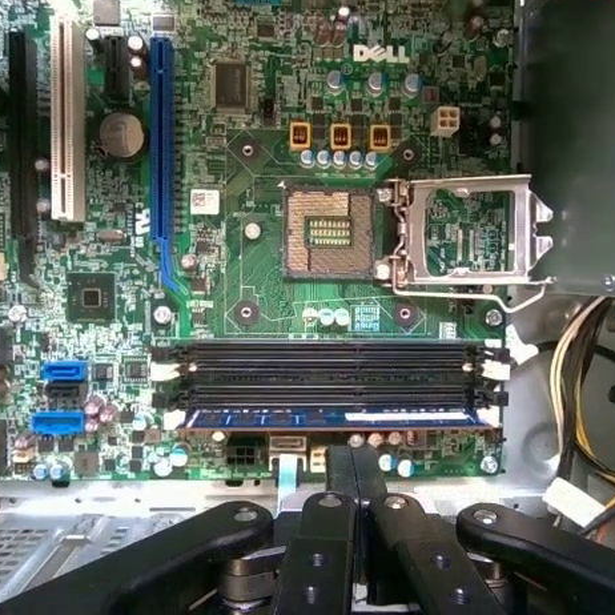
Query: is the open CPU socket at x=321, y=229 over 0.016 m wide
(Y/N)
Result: Y
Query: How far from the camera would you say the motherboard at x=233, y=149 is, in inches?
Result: 9.6
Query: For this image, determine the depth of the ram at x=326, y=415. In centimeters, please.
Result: 23.5
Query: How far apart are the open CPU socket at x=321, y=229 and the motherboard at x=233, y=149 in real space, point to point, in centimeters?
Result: 5.5
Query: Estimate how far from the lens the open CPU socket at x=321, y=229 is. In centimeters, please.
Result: 24.8
